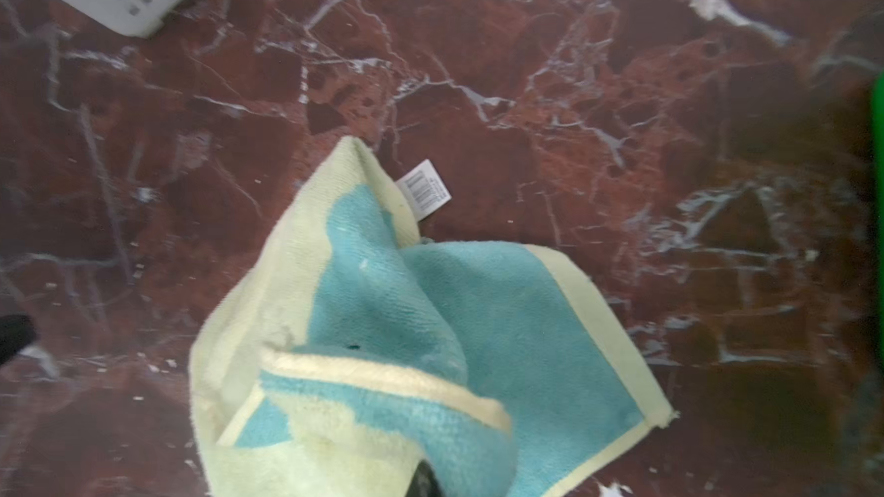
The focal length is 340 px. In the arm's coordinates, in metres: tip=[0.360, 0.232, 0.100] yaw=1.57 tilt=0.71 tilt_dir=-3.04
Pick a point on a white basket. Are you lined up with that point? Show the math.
White basket: at (129, 9)
Going straight down, the gripper lands at: (444, 477)
Error right in the picture ≈ -0.219 m
Error up in the picture ≈ 0.253 m
Picture right, in the arm's axes = (cos(yaw), sin(yaw)) = (cos(1.57), sin(1.57)) = (0.001, 1.000)
Picture up, in the arm's axes = (-sin(yaw), cos(yaw)) = (-1.000, 0.001)
Move = error right * picture right + error up * picture up = -0.219 * (0.001, 1.000) + 0.253 * (-1.000, 0.001) = (-0.253, -0.219) m
New position = tip + move = (0.360, 0.232) + (-0.253, -0.219) = (0.107, 0.013) m
Distance to move = sqrt((-0.253)^2 + (-0.219)^2) = 0.335 m
Lined up (within 0.02 m)? 0.335 >= 0.02, so no
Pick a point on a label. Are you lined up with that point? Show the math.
Label: at (423, 189)
Going straight down, the gripper lands at: (444, 477)
Error right in the picture ≈ -0.021 m
Error up in the picture ≈ 0.131 m
Picture right, in the arm's axes = (cos(yaw), sin(yaw)) = (cos(1.57), sin(1.57)) = (0.001, 1.000)
Picture up, in the arm's axes = (-sin(yaw), cos(yaw)) = (-1.000, 0.001)
Move = error right * picture right + error up * picture up = -0.021 * (0.001, 1.000) + 0.131 * (-1.000, 0.001) = (-0.131, -0.021) m
New position = tip + move = (0.360, 0.232) + (-0.131, -0.021) = (0.229, 0.211) m
Distance to move = sqrt((-0.131)^2 + (-0.021)^2) = 0.133 m
Lined up (within 0.02 m)? 0.133 >= 0.02, so no
